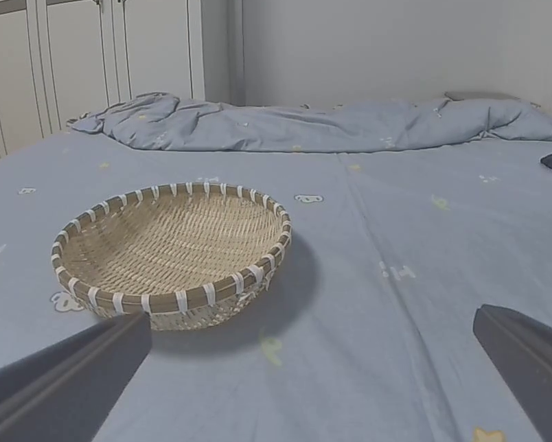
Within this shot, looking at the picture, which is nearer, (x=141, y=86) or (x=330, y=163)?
(x=330, y=163)

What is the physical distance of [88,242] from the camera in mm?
439

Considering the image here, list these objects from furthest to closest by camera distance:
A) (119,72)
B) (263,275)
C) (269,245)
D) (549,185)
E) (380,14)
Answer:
(380,14)
(119,72)
(549,185)
(269,245)
(263,275)

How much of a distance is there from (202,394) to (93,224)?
0.877ft

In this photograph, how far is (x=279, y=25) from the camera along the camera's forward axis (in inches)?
65.21

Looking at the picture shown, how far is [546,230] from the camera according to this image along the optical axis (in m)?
0.497

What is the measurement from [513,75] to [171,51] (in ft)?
5.731

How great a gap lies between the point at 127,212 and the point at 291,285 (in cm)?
25.5

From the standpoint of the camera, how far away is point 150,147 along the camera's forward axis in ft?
3.038

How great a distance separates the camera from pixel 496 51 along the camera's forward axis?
1.612 metres

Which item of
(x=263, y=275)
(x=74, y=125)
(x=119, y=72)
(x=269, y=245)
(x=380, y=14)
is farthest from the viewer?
(x=380, y=14)

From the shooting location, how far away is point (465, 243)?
49.3cm

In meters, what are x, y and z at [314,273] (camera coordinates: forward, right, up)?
(0.459, 0.048, -0.068)

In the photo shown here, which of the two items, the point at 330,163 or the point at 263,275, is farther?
the point at 330,163

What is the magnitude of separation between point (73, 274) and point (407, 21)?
6.130 feet

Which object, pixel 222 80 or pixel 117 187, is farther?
pixel 222 80

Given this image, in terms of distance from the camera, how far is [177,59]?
1.318 m

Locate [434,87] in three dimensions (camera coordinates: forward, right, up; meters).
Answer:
(1.744, 0.876, 0.717)

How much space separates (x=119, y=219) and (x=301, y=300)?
10.93 inches

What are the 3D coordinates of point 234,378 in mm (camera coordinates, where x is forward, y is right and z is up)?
(326, -39, -147)

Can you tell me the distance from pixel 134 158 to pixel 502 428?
88.5cm

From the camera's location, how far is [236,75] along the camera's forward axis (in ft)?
5.884

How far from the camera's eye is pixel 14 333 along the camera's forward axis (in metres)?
0.354
